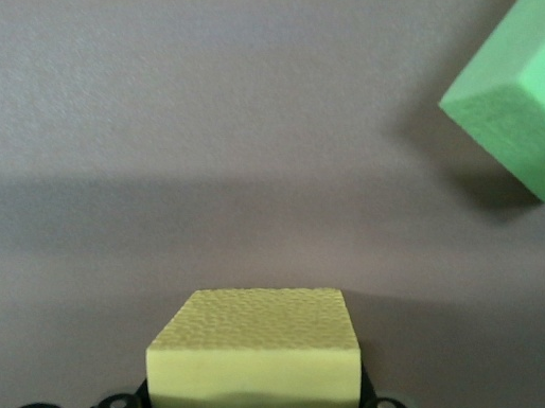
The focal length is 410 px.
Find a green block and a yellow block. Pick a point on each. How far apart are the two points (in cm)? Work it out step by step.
Green block: pixel (539, 96), depth ≈ 9.5 cm
Yellow block: pixel (255, 370), depth ≈ 10.7 cm
Difference in the image plane ≈ 9.6 cm
Depth difference = 10.7 - 9.5 = 1.2 cm
Distance = √(difference in the image plane² + depth difference²) = √(9.6² + 1.2²) = 9.7 cm
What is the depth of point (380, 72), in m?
0.15
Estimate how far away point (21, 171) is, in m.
0.16
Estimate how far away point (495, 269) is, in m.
0.16
